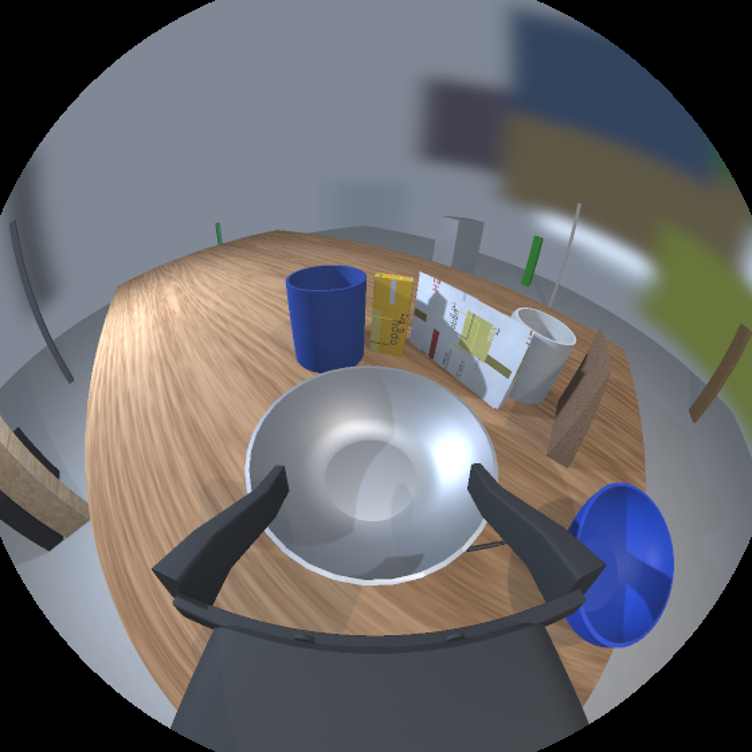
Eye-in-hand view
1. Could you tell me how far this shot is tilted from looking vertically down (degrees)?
49°
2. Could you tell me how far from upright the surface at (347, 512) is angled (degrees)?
88°
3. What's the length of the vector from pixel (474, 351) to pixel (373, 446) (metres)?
0.14 meters
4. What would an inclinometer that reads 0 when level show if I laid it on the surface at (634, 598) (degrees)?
47°
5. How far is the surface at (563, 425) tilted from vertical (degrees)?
0°
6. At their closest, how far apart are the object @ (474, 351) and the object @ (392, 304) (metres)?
0.02 meters
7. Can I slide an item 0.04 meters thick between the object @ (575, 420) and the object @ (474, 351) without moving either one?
Yep
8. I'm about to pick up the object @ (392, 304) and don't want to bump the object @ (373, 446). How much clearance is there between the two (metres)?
0.08 meters
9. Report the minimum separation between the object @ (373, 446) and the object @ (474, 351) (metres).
0.07 meters
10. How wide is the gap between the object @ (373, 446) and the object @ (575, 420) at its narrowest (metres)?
0.09 meters
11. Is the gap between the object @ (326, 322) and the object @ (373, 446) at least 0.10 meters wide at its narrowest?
Nope
